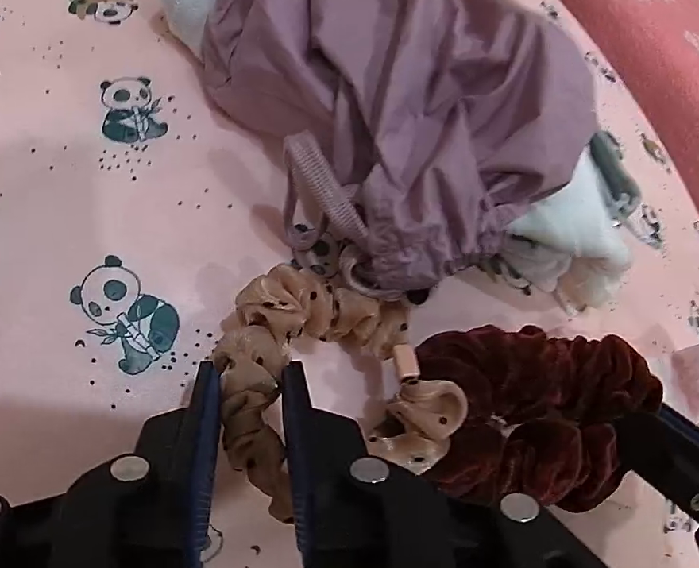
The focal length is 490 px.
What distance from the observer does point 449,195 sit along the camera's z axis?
0.421 ft

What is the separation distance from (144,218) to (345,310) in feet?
0.234

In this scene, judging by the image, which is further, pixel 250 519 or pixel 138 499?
pixel 250 519

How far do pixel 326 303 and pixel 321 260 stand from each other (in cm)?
2.5

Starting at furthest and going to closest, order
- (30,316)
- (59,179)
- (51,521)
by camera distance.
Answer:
(59,179)
(30,316)
(51,521)

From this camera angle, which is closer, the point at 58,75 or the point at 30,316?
the point at 30,316

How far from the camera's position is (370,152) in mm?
135

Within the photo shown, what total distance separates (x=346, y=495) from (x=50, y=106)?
170mm

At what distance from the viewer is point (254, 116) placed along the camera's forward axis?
6.52 inches

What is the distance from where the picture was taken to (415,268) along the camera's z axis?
0.134 meters

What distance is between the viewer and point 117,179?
15.0 cm

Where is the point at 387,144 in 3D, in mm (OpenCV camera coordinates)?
(11, -37, 129)

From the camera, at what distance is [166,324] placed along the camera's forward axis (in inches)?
5.43

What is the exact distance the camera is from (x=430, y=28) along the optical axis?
0.132m

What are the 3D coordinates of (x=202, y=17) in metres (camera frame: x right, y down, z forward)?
(-0.054, -0.105, 0.166)

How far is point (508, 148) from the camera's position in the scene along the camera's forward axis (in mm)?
126

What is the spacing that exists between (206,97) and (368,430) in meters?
0.138

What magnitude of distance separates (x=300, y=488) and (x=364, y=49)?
4.64 inches

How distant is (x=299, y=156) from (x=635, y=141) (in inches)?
11.80

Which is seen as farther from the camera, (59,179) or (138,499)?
(59,179)

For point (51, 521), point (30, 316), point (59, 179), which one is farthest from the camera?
point (59, 179)

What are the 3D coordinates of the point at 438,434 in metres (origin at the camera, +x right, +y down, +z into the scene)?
(0.025, 0.041, 0.127)

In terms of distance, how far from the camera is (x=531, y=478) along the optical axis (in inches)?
5.18
